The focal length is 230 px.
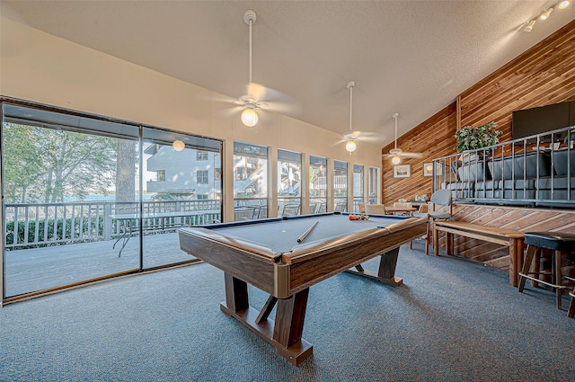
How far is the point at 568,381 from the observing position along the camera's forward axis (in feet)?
4.81

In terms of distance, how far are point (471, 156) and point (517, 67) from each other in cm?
345

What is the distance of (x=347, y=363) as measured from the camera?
1.63 metres

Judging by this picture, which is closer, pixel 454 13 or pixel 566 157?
pixel 566 157

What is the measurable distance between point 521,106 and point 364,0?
212 inches

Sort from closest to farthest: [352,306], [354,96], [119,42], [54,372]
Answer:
[54,372] → [352,306] → [119,42] → [354,96]

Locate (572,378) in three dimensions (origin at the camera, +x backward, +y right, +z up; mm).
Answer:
(-1485, 1808, -1190)

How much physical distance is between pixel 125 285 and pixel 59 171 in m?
2.25

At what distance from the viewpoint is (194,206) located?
5.21 metres

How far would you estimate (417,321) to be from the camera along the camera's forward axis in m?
2.15

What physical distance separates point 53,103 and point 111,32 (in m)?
1.07

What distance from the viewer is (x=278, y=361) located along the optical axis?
1660 millimetres

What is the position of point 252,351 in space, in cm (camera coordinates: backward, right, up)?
(-176, -27, -121)

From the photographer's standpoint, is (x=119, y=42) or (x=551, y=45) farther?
(x=551, y=45)

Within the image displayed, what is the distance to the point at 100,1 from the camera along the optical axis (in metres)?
2.47

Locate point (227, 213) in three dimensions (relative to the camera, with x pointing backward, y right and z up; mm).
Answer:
(-4297, -1095, -412)

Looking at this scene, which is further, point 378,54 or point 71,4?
point 378,54

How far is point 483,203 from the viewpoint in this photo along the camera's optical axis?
408 cm

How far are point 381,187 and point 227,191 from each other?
6.18 meters

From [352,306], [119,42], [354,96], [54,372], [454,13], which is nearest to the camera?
[54,372]

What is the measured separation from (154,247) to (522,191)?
6211 millimetres

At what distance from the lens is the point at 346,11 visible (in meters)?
3.19

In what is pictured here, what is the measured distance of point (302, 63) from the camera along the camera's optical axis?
3.92m
